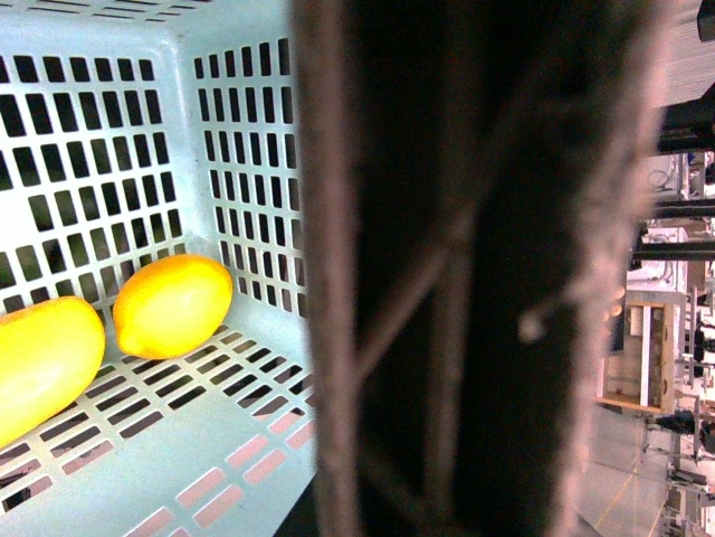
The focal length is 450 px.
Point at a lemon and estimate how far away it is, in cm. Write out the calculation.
Position in the image: (173, 303)
Edges: (166, 257), (182, 356)
Size in the image = sqrt((182 - 166)^2 + (356 - 257)^2) = 100 px
Actual size ≈ 6.8 cm
Depth = focal length * actual size / size in the image = 450 * 6.8 / 100 = 30.6 cm
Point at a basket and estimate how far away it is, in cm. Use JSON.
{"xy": [213, 448], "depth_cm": 25.6}
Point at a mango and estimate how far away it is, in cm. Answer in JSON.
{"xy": [38, 363], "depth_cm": 23.7}
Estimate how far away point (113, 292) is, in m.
0.30
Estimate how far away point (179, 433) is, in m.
0.27
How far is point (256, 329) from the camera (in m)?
0.34
